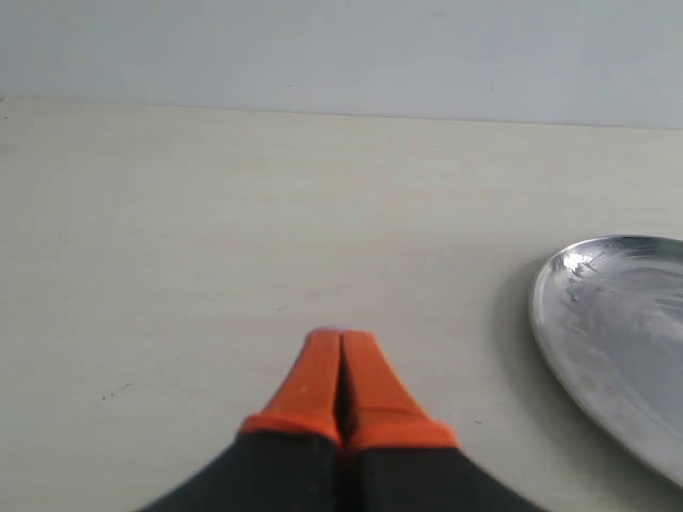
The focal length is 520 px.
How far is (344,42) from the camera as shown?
1.994ft

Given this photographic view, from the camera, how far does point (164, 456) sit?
0.28m

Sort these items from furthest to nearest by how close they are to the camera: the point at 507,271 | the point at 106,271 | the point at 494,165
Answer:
1. the point at 494,165
2. the point at 507,271
3. the point at 106,271

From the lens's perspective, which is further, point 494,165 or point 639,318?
point 494,165

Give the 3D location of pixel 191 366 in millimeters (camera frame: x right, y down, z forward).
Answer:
(-91, 83, 327)

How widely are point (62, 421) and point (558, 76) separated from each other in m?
0.62

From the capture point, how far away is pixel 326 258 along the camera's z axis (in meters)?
0.42

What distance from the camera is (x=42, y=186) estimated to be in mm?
481

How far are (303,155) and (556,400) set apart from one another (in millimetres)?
349

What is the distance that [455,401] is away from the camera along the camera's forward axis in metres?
0.32

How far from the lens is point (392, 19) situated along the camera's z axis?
0.59 metres

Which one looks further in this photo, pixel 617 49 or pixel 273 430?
pixel 617 49

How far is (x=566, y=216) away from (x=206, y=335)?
34.7 cm

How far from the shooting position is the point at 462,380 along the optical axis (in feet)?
1.09

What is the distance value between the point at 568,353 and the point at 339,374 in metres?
0.29

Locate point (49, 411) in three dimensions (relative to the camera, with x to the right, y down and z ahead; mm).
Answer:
(-162, 100, 297)

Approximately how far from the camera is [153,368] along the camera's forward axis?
32.5 cm

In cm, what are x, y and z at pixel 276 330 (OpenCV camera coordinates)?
(-4.2, 6.6, 35.6)

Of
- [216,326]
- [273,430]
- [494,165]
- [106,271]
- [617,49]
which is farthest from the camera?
[617,49]

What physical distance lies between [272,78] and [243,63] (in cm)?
3.7

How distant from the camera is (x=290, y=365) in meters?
0.33

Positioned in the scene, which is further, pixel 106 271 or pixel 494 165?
pixel 494 165

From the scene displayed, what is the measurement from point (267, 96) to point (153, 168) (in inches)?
7.34
